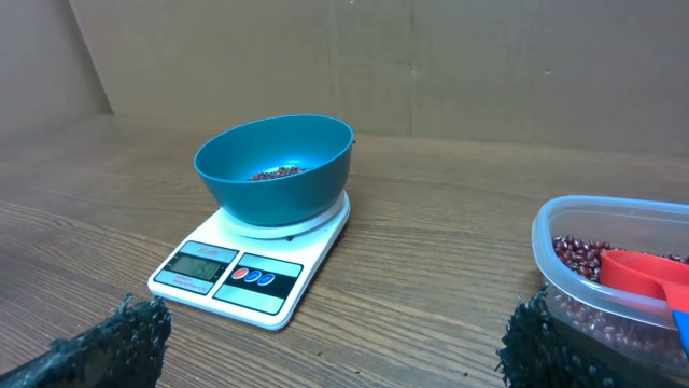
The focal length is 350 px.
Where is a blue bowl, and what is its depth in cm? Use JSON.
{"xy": [303, 140], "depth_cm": 44.9}
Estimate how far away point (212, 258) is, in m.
0.353
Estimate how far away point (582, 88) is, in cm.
48.5
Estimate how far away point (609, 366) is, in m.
0.063
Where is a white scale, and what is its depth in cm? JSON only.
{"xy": [238, 271], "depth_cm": 33.4}
